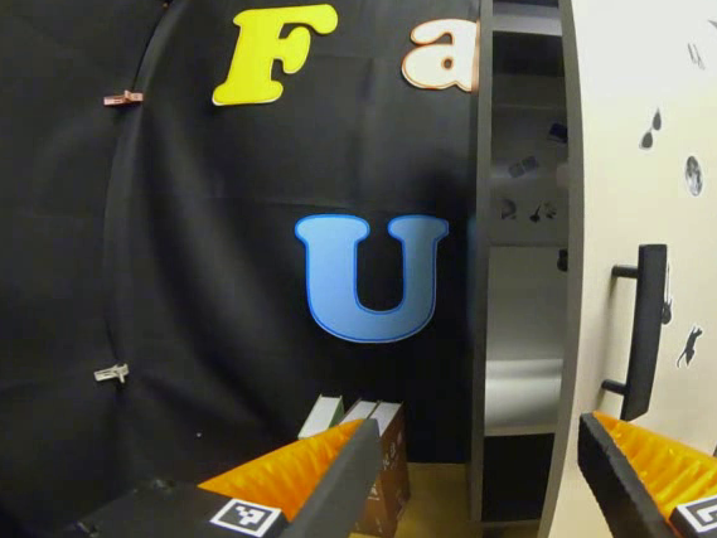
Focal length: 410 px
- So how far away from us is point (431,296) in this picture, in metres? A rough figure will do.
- It's roughly 0.80 metres from the lens.
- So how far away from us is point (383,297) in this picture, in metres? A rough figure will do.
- It's roughly 0.81 metres from the lens.
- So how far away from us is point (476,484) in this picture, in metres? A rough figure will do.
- It's roughly 0.42 metres from the lens.
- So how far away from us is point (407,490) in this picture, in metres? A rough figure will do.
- It's roughly 0.64 metres from the lens.
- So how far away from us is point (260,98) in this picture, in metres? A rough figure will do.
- It's roughly 0.78 metres from the lens.
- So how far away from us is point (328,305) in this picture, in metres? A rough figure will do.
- It's roughly 0.83 metres from the lens.
